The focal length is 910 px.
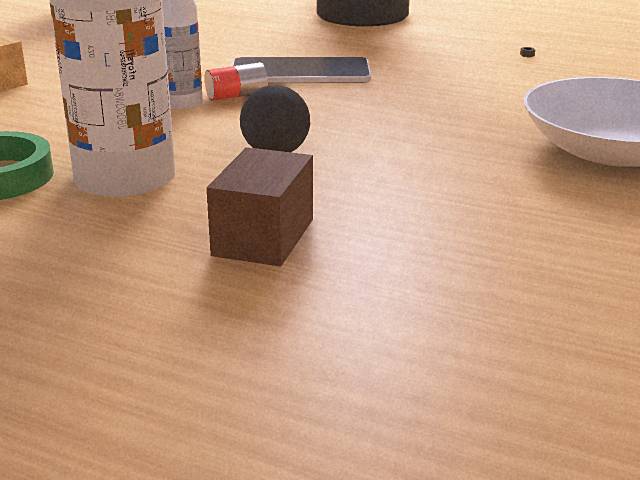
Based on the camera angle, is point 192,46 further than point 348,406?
Yes

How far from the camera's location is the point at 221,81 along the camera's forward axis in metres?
0.963

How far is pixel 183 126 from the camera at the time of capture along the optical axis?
0.912m

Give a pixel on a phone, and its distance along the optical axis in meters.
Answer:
[312,69], 1.052 meters

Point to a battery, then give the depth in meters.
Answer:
[235,81], 0.969 meters

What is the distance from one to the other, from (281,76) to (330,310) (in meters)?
0.482

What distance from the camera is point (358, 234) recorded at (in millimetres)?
706

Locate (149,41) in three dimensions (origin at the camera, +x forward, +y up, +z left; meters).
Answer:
(0.725, 0.157, 0.135)

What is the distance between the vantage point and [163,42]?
0.747 meters

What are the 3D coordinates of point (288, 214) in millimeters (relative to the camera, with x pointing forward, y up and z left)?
(661, 18, 23)

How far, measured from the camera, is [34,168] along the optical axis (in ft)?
2.530

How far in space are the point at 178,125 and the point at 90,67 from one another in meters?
0.204

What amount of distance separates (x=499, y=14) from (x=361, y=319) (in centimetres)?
83.7

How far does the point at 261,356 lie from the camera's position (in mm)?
562

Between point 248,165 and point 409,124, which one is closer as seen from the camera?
point 248,165

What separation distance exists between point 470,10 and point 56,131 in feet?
2.245

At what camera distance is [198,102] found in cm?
96.6

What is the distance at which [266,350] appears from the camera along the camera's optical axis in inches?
22.36
